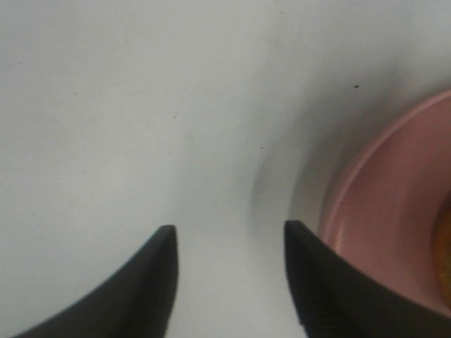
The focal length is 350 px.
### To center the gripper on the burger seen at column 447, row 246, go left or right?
Right

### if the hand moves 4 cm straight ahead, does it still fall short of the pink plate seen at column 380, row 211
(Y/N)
Y

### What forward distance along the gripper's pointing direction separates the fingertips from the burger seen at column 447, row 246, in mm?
70 mm

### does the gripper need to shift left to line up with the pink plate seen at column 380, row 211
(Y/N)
N

